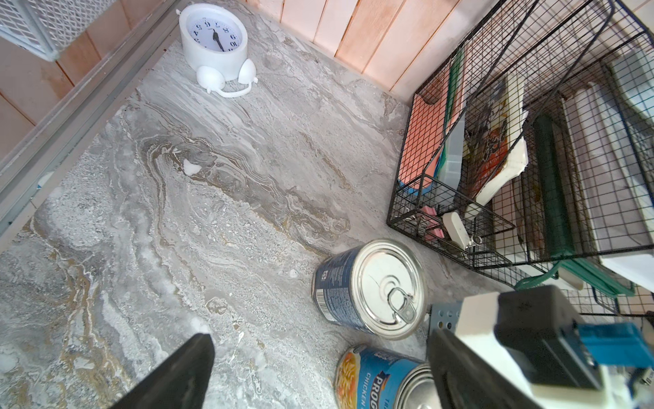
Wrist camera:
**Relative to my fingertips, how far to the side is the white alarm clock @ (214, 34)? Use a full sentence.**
The horizontal offset in the image from the tool tip to the white alarm clock @ (214, 34) is 0.147 meters to the left.

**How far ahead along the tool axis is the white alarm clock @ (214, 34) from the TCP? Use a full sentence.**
Projected onto the approach axis, the distance from the fingertips to the white alarm clock @ (214, 34) comes to 0.323 meters.

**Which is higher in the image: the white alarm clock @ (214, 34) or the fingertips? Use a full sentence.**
In the image, the white alarm clock @ (214, 34) appears higher than the fingertips.

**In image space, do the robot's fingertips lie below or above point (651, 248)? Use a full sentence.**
The robot's fingertips appear below point (651, 248) in the image.

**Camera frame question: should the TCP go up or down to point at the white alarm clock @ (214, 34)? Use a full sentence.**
Going by the hand-eye camera, the hand must shift toward the white alarm clock @ (214, 34) up.

